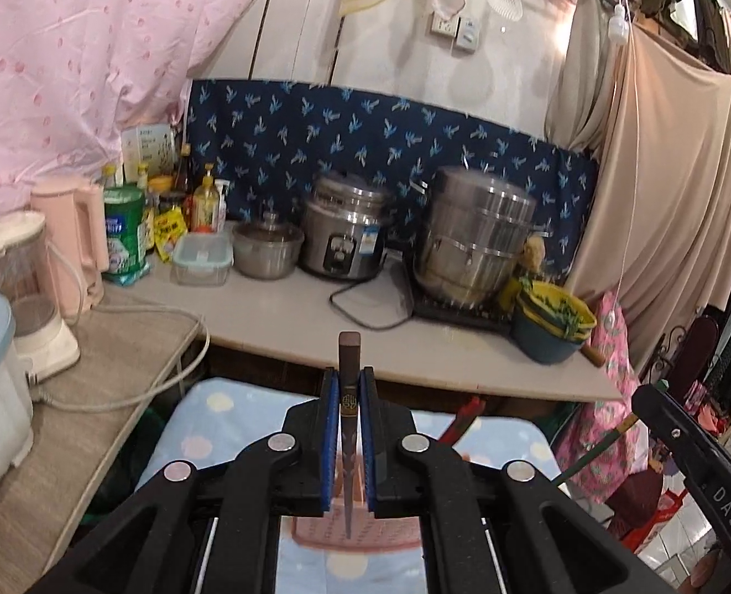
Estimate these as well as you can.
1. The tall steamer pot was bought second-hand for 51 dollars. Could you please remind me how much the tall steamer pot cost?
51 dollars
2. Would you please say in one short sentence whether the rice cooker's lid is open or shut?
The rice cooker's lid is shut.
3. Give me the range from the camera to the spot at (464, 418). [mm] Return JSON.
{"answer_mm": 323}
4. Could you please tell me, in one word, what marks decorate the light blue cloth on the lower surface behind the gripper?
Dots
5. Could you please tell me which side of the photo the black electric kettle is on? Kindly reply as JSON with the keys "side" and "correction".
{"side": "left", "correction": "The kettle is pink, not black."}
